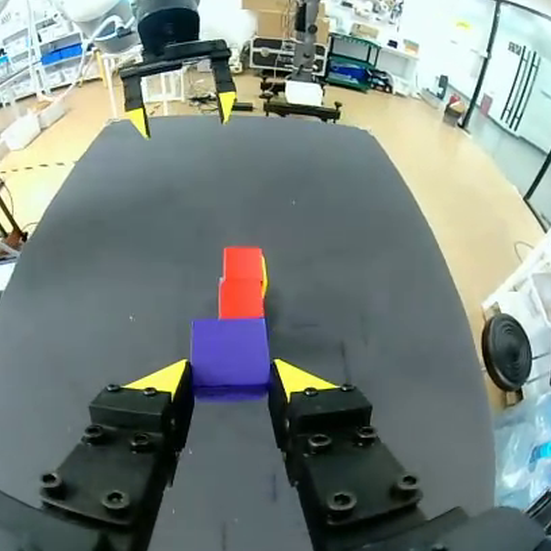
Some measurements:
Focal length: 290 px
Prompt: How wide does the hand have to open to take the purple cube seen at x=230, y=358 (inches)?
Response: 1.1 in

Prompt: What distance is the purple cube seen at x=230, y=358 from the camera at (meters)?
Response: 0.101 m

